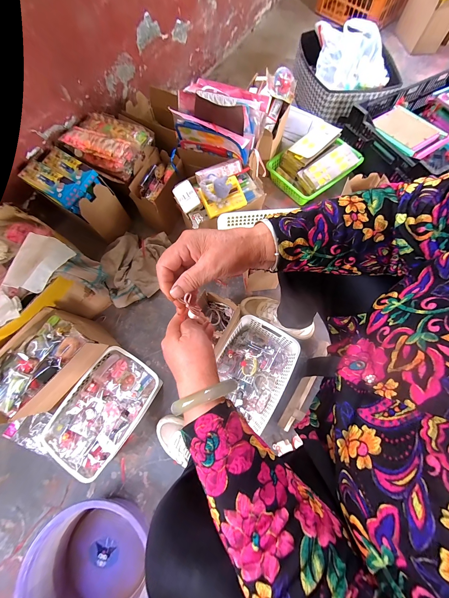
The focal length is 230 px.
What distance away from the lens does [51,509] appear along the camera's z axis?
623mm

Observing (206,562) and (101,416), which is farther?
(101,416)

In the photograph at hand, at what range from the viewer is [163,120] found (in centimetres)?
93.7

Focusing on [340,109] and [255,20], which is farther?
[255,20]

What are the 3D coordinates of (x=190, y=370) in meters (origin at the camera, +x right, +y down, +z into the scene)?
(-0.035, 0.073, 0.239)

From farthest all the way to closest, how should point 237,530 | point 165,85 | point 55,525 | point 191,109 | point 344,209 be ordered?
1. point 165,85
2. point 191,109
3. point 55,525
4. point 344,209
5. point 237,530

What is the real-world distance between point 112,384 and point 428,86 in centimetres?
163.6

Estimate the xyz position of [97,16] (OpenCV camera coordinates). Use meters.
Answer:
(-0.393, -0.877, 0.720)

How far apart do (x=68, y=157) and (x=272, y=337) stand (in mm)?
847

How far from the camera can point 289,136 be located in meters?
1.06

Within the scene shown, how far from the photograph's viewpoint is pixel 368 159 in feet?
2.99

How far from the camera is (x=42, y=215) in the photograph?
85.8 cm

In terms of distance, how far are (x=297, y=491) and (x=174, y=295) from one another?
227 mm

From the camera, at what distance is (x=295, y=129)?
103.6cm

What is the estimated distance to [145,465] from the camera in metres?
0.66

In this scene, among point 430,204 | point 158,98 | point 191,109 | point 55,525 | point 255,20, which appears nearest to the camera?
point 430,204

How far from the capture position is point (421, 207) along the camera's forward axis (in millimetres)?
239

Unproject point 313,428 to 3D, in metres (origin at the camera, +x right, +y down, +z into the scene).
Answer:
(0.143, 0.210, 0.374)

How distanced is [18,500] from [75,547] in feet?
0.68

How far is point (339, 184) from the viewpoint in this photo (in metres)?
0.91

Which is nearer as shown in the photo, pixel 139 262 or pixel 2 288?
pixel 2 288

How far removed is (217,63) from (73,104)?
0.94m

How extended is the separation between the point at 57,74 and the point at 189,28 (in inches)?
28.17
